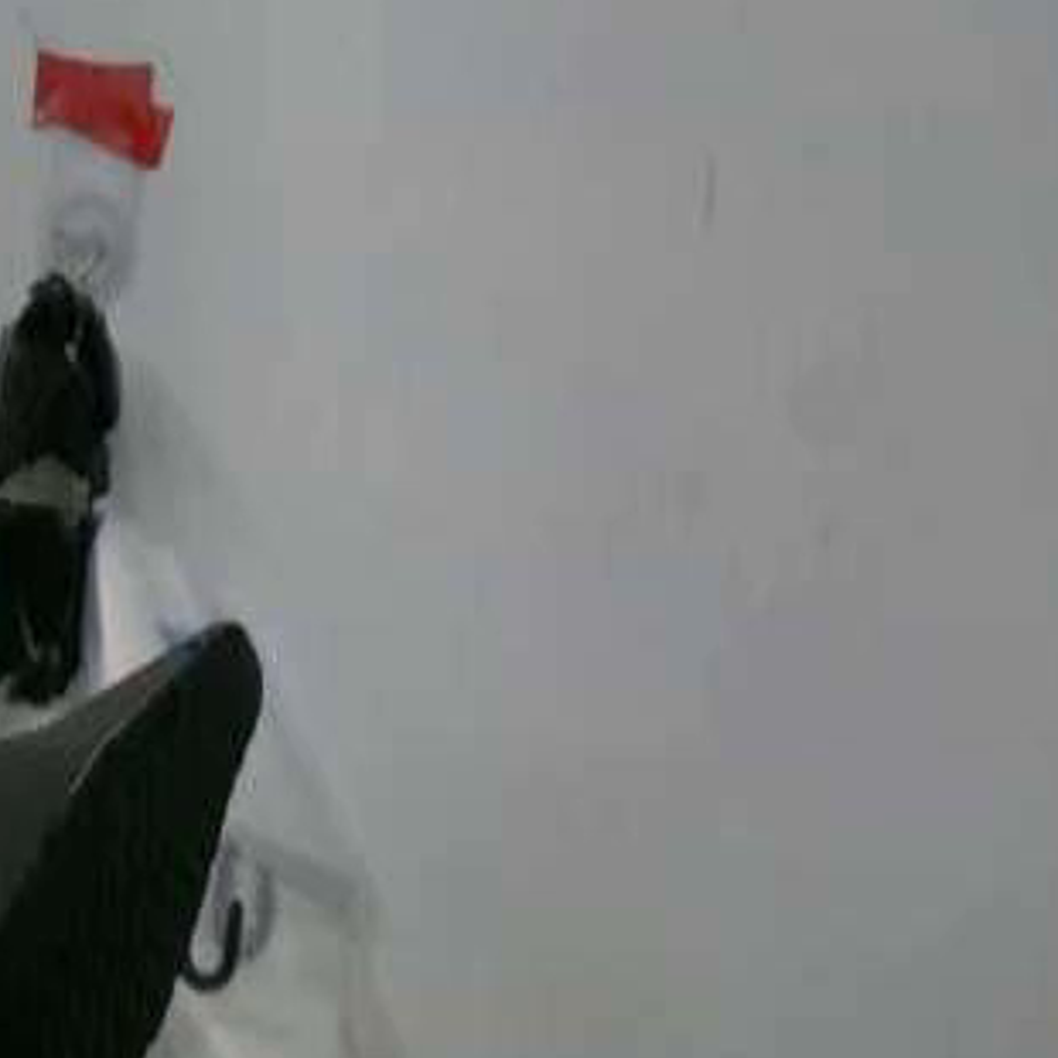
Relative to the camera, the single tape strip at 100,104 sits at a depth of 47cm.
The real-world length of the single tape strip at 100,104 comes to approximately 6cm.
